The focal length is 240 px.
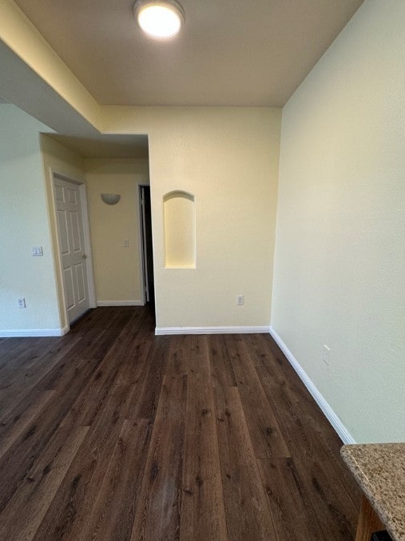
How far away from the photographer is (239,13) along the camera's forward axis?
144 centimetres

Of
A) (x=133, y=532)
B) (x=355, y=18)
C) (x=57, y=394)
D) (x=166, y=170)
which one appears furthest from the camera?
(x=166, y=170)

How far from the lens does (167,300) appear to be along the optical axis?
119 inches

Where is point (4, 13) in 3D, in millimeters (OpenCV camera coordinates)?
(-1097, -1421, 1329)

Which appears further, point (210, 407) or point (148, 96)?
point (148, 96)

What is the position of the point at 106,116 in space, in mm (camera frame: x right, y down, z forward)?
(-1051, -1693, 2622)

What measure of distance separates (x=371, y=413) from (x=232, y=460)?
86 centimetres

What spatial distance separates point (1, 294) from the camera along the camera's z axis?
2967 mm

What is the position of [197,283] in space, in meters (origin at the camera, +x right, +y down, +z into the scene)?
(-0.06, 0.16, 2.99)

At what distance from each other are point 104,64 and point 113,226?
2336 mm

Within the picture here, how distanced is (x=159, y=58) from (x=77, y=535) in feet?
9.69

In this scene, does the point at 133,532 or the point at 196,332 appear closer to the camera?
the point at 133,532

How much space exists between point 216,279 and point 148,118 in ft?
6.48

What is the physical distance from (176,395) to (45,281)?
7.22 feet

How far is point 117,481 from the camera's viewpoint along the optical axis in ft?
4.39

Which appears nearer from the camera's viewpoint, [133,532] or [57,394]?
[133,532]

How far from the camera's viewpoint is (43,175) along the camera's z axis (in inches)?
109

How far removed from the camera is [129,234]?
3991 mm

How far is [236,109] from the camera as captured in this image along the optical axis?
2622 mm

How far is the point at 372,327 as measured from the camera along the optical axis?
132 centimetres

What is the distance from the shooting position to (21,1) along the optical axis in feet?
4.51

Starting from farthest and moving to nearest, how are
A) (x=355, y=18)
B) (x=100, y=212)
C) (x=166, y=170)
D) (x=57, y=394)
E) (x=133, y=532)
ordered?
(x=100, y=212) > (x=166, y=170) > (x=57, y=394) > (x=355, y=18) > (x=133, y=532)

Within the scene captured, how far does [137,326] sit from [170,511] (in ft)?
7.73
